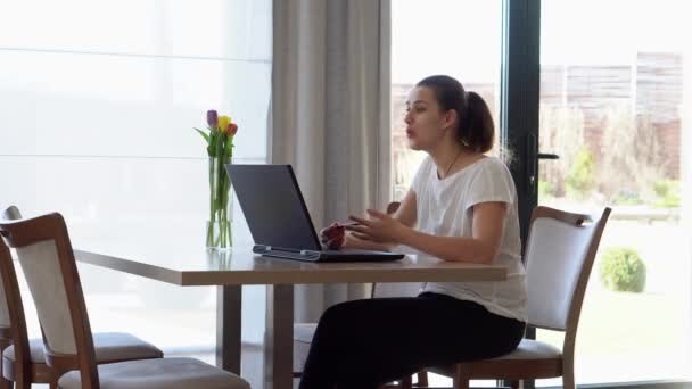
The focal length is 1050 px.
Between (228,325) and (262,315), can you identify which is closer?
(228,325)

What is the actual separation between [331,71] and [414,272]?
1.88m

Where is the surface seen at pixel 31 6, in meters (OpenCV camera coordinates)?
(-1.06, -0.64, 3.55)

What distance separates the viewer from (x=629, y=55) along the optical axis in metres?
4.57

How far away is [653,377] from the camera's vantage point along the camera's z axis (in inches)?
186

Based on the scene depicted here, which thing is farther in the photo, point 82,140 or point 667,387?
point 667,387

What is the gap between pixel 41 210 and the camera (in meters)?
3.58

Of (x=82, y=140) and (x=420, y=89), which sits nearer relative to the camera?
(x=420, y=89)

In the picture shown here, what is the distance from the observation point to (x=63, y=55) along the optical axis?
3.60 metres

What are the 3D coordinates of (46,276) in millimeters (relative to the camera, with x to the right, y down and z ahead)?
(-613, 169, 2148)

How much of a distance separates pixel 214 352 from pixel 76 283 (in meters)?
1.89

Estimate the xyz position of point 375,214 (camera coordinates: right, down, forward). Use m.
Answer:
(0.07, 0.05, 2.41)

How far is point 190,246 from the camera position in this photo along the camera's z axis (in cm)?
376

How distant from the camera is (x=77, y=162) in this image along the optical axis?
3633mm

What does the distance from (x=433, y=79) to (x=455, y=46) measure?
54.4 inches

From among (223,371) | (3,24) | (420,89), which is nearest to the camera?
(223,371)

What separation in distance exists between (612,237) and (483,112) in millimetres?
1868

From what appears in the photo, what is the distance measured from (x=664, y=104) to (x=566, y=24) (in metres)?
0.61

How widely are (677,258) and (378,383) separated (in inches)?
106

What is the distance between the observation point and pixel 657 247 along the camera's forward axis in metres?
4.68

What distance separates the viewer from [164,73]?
12.2 feet

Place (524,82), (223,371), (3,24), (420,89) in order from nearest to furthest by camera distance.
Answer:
(223,371) < (420,89) < (3,24) < (524,82)

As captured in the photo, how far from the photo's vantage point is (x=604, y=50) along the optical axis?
4.52 meters
